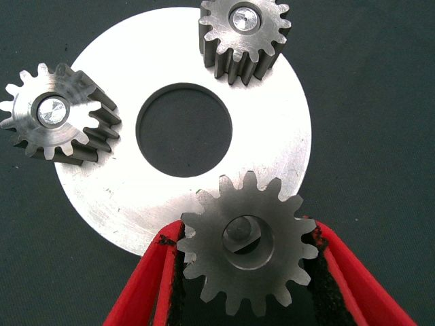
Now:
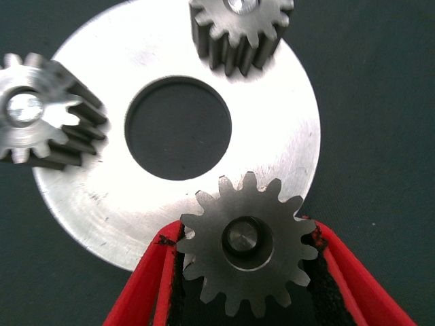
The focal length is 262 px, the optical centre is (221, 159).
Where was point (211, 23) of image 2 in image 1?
[218, 41]
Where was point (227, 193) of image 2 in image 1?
[227, 193]
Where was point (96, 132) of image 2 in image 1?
[112, 132]
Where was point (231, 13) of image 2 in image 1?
[235, 33]
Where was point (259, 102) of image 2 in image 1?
[258, 108]
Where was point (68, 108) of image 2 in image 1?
[90, 112]
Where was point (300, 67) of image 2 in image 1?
[295, 78]
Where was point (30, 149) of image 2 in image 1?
[56, 148]
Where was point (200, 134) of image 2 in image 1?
[203, 135]
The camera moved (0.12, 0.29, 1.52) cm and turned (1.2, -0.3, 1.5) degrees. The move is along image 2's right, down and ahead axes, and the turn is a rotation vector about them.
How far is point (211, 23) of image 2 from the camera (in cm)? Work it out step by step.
Match in image 1: (218, 41)
Lens distortion: small
Corrected for the turn = (218, 41) rotated by (-1.2, 0.3, -1.5) degrees = (216, 48)
Shift in y = 48 - 23 = 25 px
Pixels from centre = 48 - 159 = -111 px
Depth = (focal length · move down - pixels from centre · move ahead) / shift = (262 · 0.29 - (-111) · 1.52) / 25 = (75.98 - (-168.72)) / 25 = 244.7 / 25 = 9.8 cm
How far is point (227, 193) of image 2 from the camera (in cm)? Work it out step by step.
Match in image 1: (227, 193)
Lens distortion: small
Corrected for the turn = (227, 193) rotated by (-1.2, 0.3, -1.5) degrees = (229, 198)
Shift in y = 198 - 193 = 5 px, too small to triangulate
Depth ≈ 7.8 cm
